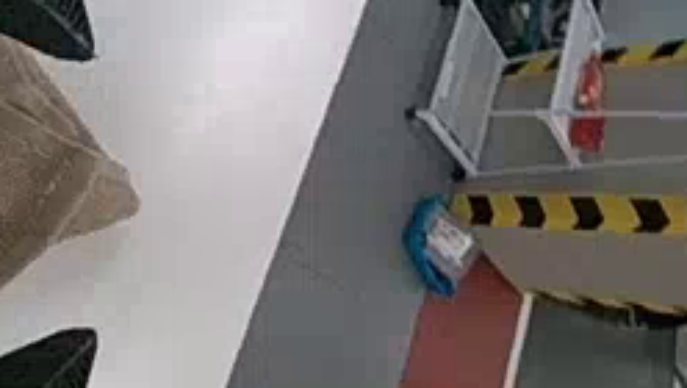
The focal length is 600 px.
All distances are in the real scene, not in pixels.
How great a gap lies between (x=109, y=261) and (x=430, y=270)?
1.77 m

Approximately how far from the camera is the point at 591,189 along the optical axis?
199.0cm

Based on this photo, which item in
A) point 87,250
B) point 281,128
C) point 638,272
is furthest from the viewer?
point 638,272

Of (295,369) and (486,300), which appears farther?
(486,300)

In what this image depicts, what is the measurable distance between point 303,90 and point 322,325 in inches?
53.03

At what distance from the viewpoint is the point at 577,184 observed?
2.03 m

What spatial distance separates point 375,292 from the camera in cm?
193.1

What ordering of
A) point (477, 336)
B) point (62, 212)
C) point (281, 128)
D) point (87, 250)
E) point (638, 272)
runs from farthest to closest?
point (477, 336)
point (638, 272)
point (281, 128)
point (87, 250)
point (62, 212)

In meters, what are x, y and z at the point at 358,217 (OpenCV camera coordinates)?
(0.044, 0.072, 1.860)

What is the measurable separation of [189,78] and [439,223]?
68.33 inches

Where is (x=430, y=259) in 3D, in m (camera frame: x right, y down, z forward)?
(0.290, 0.218, 2.033)

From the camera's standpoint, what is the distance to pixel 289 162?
45.9 cm

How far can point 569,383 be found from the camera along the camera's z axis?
3.37 m

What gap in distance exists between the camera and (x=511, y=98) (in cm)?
237.0

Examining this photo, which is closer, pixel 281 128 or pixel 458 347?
pixel 281 128

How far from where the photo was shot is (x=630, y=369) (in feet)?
14.38

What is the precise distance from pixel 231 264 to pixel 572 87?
1.73 meters

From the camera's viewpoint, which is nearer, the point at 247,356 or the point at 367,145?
the point at 247,356

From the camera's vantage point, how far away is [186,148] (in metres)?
0.39

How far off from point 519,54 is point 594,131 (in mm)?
759

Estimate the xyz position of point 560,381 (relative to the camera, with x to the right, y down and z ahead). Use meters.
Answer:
(1.165, 1.006, 3.263)

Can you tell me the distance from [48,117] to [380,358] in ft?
5.84

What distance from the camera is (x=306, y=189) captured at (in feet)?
5.51
